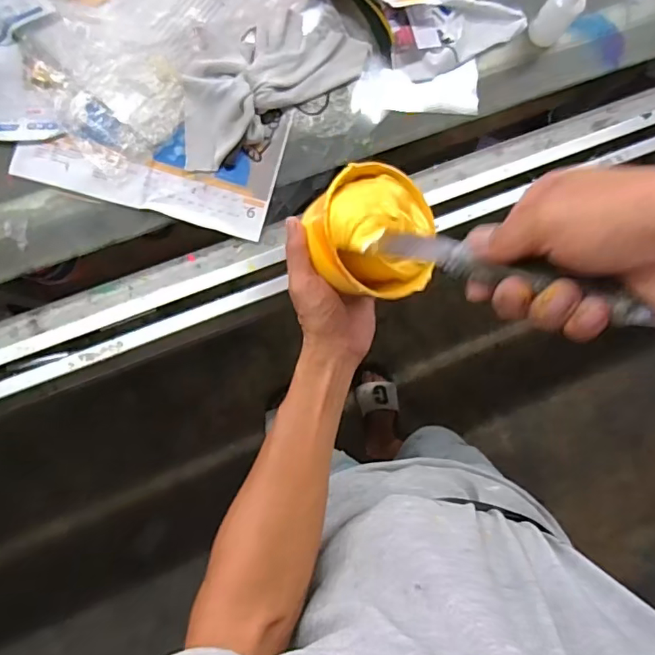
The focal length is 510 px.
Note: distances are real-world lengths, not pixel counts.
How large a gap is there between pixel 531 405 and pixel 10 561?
4.938 feet

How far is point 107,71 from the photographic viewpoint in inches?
23.15

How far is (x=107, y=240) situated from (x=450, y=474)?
47.7 centimetres

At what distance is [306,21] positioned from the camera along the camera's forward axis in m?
0.64

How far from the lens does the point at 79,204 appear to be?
0.59 m

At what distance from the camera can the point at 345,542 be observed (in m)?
0.45

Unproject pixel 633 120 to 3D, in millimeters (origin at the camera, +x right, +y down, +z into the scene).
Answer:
(399, -270, 670)

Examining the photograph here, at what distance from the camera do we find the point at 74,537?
1.42 meters

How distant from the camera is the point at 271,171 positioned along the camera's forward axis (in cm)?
62.7

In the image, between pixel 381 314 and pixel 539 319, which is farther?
pixel 381 314

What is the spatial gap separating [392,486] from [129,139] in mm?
490

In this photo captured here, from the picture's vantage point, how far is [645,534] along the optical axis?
156.4 cm

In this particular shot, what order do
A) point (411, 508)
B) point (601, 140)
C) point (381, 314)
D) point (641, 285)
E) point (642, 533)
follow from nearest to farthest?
point (641, 285) → point (411, 508) → point (601, 140) → point (381, 314) → point (642, 533)

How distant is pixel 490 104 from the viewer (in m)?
0.68

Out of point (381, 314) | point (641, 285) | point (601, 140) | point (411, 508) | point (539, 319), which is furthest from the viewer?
point (381, 314)

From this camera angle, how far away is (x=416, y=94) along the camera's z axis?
65.1 cm

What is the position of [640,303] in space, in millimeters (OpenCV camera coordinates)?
(152, -12, 248)

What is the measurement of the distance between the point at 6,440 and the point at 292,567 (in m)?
1.21

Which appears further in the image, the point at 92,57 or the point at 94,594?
the point at 94,594

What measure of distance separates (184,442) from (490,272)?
1.04m

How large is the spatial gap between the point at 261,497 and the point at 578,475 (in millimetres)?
1405

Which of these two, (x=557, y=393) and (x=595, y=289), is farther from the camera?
(x=557, y=393)

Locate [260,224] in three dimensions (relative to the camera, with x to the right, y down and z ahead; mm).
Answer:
(-81, -125, 621)
